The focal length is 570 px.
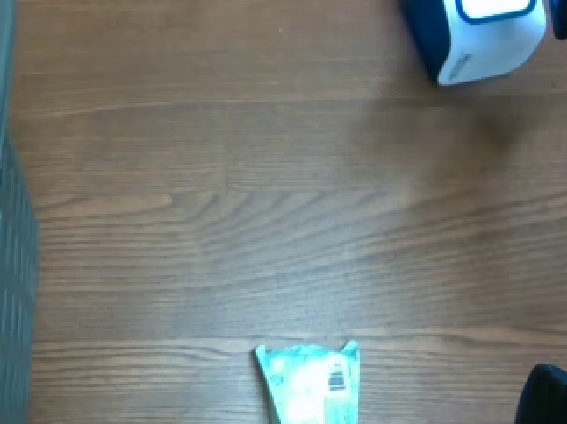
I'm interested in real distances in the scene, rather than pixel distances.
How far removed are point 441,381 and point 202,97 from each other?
31.2 cm

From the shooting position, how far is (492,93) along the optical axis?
1.888 feet

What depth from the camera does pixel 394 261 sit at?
50.4cm

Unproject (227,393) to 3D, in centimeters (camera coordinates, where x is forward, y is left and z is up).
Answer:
(44.4, 4.5, -14.1)

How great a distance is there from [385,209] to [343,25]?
0.191 metres

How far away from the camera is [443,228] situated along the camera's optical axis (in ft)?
1.712

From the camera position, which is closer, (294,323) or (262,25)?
(294,323)

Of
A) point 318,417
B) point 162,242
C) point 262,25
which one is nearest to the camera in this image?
point 318,417

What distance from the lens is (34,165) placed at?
471 millimetres

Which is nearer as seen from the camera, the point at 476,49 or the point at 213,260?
the point at 213,260

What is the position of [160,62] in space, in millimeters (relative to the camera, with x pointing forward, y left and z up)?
(526, 116, 142)

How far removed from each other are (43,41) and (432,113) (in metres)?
0.373

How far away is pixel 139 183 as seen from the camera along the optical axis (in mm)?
485

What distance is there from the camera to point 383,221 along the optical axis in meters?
0.514

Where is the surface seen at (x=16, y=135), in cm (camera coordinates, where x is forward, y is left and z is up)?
(47.7, 23.8, 6.8)

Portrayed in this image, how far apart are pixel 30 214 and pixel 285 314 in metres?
0.216

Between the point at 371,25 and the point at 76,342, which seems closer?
the point at 76,342

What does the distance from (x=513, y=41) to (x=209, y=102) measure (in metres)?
0.267

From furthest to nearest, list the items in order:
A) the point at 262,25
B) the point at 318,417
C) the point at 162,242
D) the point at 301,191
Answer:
1. the point at 262,25
2. the point at 301,191
3. the point at 162,242
4. the point at 318,417

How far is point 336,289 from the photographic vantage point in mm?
487

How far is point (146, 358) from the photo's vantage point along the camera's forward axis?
0.440 m

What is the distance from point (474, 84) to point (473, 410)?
293mm

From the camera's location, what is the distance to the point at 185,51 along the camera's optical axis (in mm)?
534
